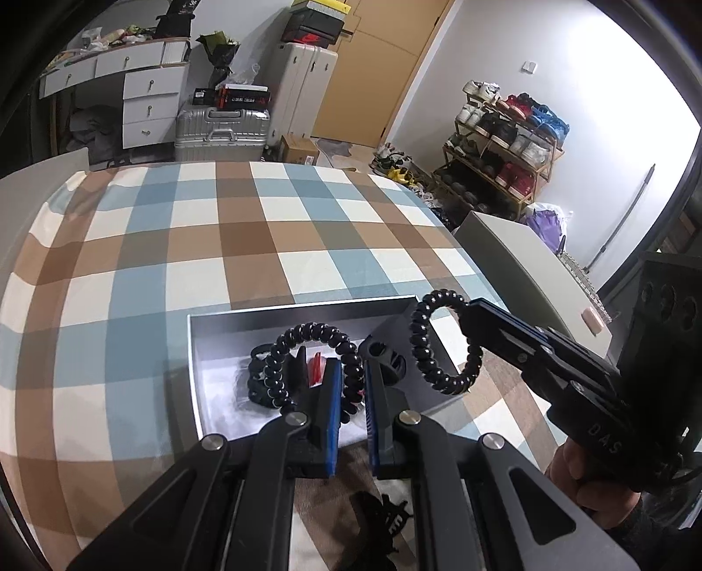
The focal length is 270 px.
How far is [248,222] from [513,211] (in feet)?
4.792

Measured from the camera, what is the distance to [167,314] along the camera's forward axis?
201mm

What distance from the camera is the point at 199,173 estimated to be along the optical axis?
356 millimetres

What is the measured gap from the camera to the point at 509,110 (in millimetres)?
1001

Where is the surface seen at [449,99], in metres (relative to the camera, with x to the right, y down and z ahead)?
(0.762, -1.566, 1.583)

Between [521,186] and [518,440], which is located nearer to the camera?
[518,440]

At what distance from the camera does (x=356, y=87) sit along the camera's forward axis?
65.47 inches

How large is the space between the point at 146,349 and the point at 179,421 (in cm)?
6.8

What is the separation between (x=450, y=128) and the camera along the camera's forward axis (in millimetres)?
1662

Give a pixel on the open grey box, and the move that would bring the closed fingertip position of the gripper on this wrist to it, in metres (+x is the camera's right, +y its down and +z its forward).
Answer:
[220,316], offset (-0.083, -0.024, 0.026)

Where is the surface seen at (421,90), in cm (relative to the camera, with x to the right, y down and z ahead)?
(60.3, -182.3, 176.8)

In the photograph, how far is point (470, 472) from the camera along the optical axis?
0.061 m

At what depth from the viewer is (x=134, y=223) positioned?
0.808 feet

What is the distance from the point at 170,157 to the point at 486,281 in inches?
64.09

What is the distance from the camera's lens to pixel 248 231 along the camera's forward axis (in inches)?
12.03

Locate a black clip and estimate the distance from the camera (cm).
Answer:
(386,514), 14.6 cm

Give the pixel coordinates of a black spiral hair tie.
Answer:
(307,334)

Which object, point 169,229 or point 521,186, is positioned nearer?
point 169,229

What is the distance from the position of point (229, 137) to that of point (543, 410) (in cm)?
148.0

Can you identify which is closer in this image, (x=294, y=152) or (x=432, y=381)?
(x=432, y=381)
